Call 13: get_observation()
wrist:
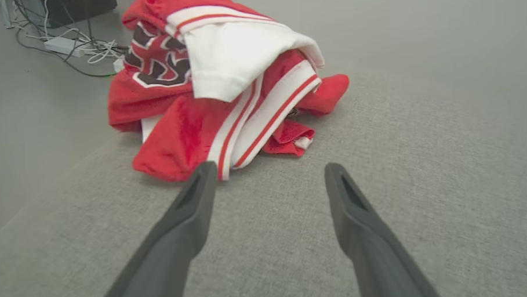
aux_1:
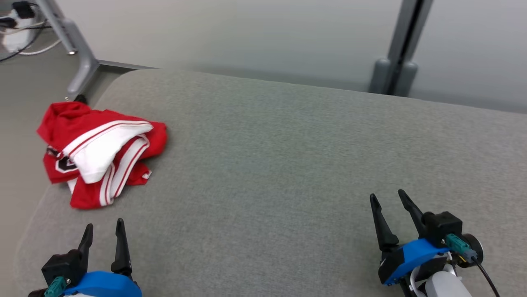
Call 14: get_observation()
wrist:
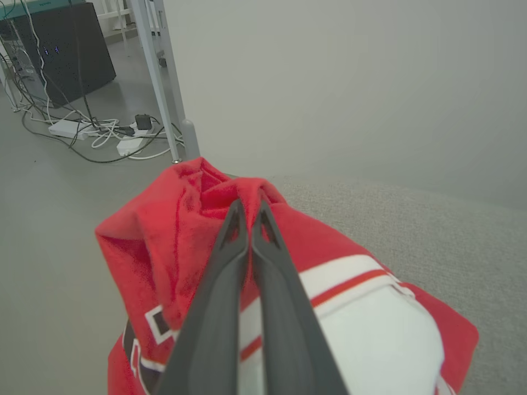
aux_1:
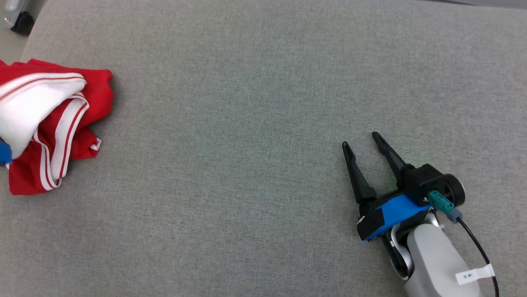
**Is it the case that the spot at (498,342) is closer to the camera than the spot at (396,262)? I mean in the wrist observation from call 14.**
yes

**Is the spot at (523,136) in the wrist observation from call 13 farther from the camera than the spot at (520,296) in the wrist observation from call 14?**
yes

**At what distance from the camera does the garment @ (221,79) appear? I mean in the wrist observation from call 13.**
178 mm

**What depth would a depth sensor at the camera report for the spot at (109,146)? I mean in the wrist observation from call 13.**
262 mm

